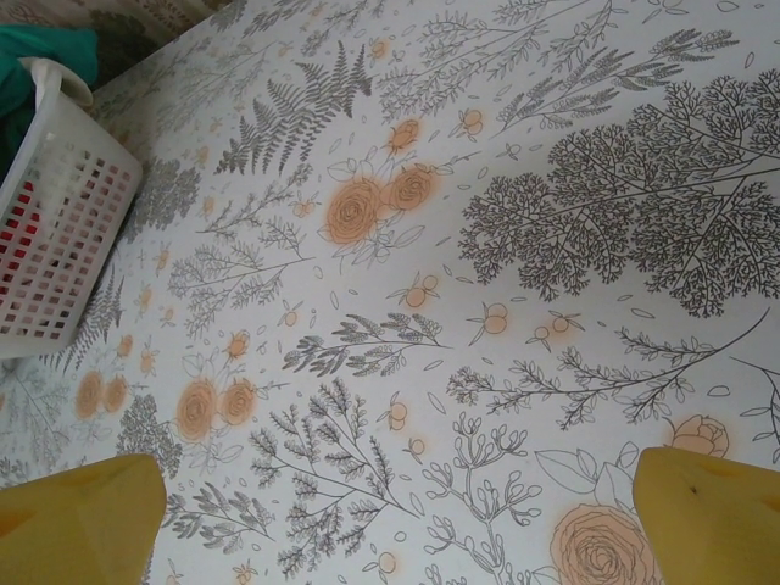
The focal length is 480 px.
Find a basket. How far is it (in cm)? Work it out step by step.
Position in the image: (61, 232)
Edges: (44, 354), (86, 83)
Apparent span = sqrt((86 - 44)^2 + (354 - 83)^2) = 274 px
Real span ≈ 24.4 cm
Distance from the camera = focal length * real span / apparent span = 480 * 24.4 / 274 = 42.7 cm
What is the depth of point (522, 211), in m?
0.236
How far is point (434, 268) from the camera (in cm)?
25.4
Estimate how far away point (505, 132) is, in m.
0.254
